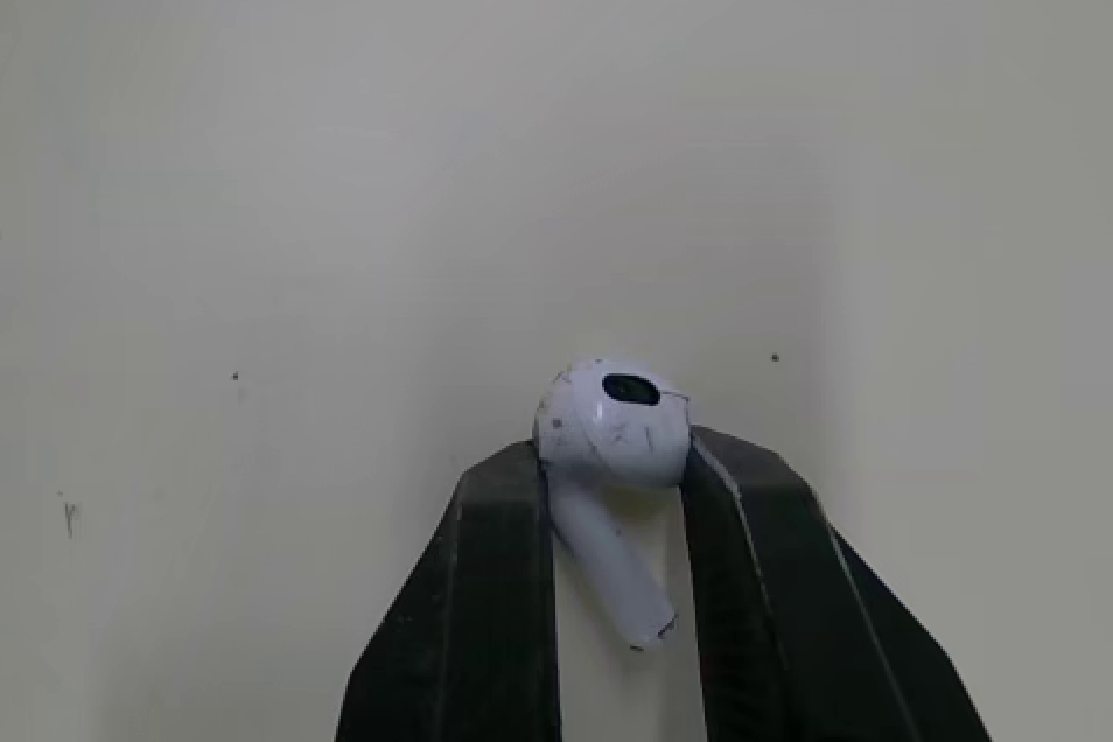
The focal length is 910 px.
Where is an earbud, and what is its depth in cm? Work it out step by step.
Position in the image: (612, 428)
Edge pixels: (612, 360), (612, 621)
Size in pixels = 621 - 360 = 261 px
True size: about 2.7 cm
Depth = focal length * true size / size in pixels = 910 * 2.7 / 261 = 9.4 cm
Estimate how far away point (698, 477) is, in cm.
8.8
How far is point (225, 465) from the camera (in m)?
0.103
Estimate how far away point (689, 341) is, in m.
0.111
